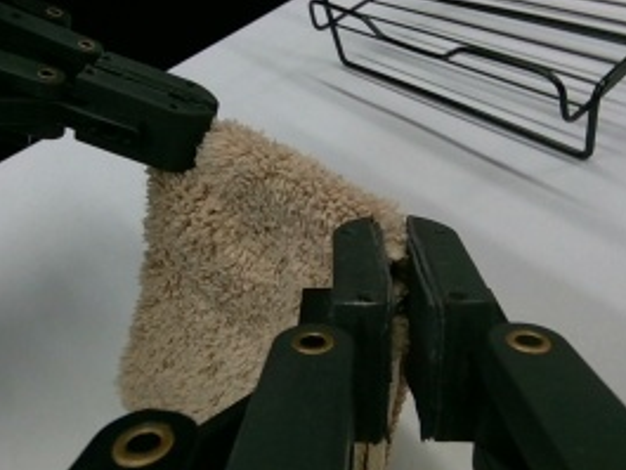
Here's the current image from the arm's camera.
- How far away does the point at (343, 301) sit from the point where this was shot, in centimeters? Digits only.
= 8
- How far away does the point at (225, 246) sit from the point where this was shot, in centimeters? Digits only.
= 16
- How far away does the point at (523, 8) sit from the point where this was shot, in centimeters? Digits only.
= 36
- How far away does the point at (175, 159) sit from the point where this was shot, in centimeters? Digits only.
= 17
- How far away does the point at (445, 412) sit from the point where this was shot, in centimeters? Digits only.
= 8
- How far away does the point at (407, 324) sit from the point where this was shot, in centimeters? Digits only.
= 9
